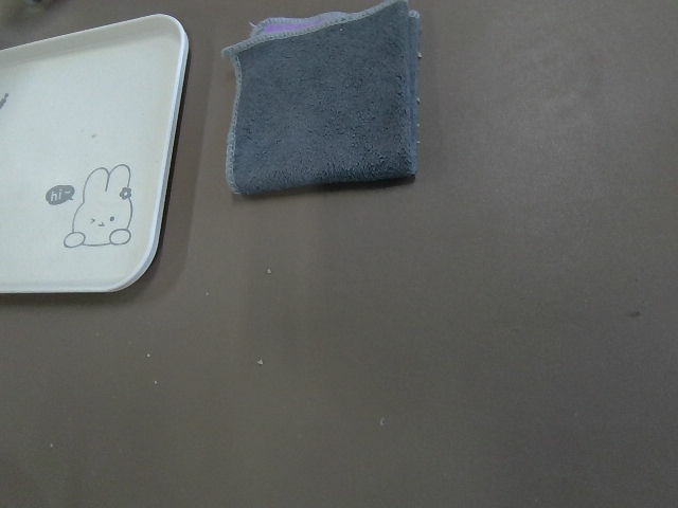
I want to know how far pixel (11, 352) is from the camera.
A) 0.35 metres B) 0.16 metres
A
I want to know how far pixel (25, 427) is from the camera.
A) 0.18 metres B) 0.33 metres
B
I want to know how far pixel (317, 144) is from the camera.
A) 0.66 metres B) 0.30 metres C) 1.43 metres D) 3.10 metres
B
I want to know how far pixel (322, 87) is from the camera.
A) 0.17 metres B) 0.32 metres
B
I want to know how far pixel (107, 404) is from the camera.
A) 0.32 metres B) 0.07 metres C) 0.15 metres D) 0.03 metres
A
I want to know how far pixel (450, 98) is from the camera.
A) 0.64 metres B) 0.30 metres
B
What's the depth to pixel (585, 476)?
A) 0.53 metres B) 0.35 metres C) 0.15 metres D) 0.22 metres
D
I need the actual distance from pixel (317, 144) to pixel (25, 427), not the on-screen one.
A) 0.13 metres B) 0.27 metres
B
